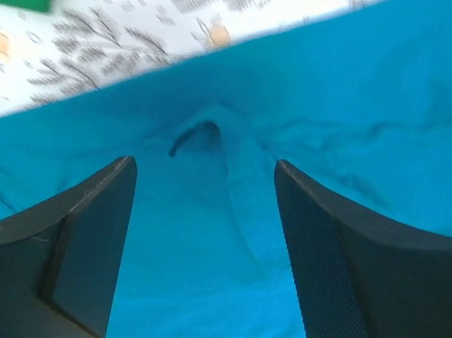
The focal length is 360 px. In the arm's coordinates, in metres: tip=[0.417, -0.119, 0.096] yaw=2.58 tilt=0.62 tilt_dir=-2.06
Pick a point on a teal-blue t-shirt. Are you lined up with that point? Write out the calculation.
Teal-blue t-shirt: at (378, 98)
Spot straight below the gripper: (209, 123)
Error right in the picture ≈ 0.099 m
Error up in the picture ≈ 0.017 m
Picture right, in the arm's axes = (cos(yaw), sin(yaw)) = (cos(2.58), sin(2.58)) = (-0.846, 0.533)
Picture up, in the arm's axes = (-sin(yaw), cos(yaw)) = (-0.533, -0.846)
Move = error right × picture right + error up × picture up = 0.099 × (-0.846, 0.533) + 0.017 × (-0.533, -0.846) = (-0.093, 0.038) m
Target = tip + move = (0.417, -0.119) + (-0.093, 0.038) = (0.324, -0.081) m
Length of the move = √((-0.093)² + 0.038²) = 0.100 m
Lined up (within 0.02 m)? 0.100 ≥ 0.02, so no
